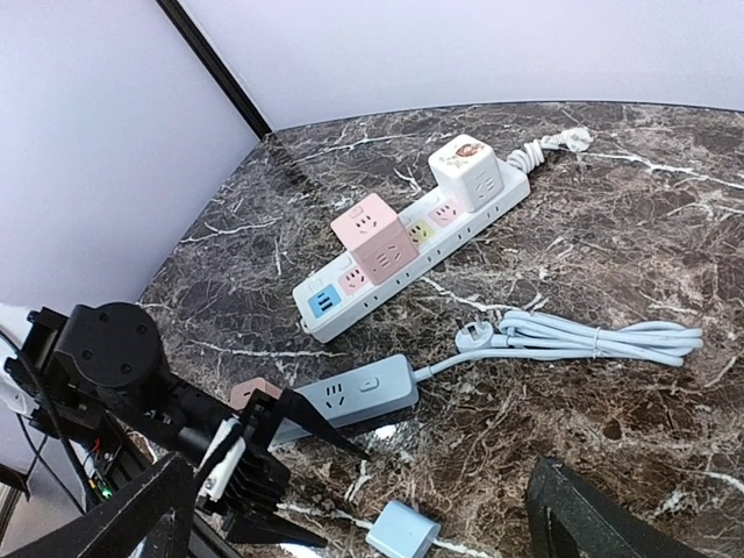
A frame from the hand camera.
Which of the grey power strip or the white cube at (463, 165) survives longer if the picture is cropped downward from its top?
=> the grey power strip
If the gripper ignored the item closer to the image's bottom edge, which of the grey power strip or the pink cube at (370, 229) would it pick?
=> the pink cube
